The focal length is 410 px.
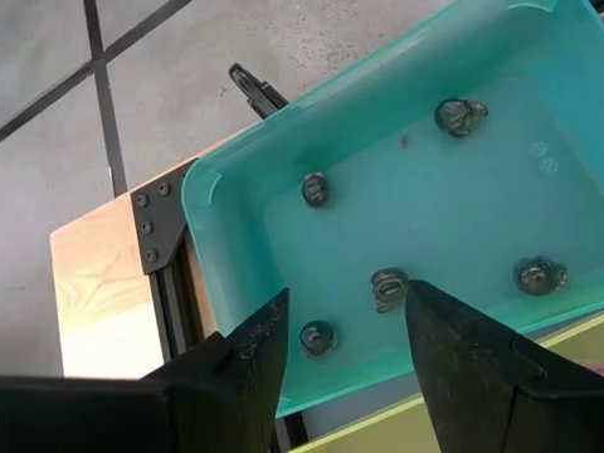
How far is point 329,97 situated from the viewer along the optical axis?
0.185 m

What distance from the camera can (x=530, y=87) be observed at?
19.7cm

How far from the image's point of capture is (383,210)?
0.735 feet

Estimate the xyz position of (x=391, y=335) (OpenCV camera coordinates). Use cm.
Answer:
(4.7, 5.7, 21.3)

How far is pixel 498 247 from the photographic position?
0.647 feet

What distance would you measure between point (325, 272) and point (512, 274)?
9.6cm

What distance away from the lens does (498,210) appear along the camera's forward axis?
0.655 feet

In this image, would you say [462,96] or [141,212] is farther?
[141,212]

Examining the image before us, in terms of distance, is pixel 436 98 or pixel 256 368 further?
pixel 436 98

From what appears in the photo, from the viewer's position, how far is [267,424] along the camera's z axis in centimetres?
7.5

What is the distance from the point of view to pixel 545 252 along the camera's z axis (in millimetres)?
188

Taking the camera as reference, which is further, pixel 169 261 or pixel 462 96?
pixel 169 261

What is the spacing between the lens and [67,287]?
32.4cm

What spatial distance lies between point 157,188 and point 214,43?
1260 millimetres

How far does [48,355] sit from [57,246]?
1467 millimetres

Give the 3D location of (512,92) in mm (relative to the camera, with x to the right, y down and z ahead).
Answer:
(105, -67, 203)

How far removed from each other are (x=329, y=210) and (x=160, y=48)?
148.3cm
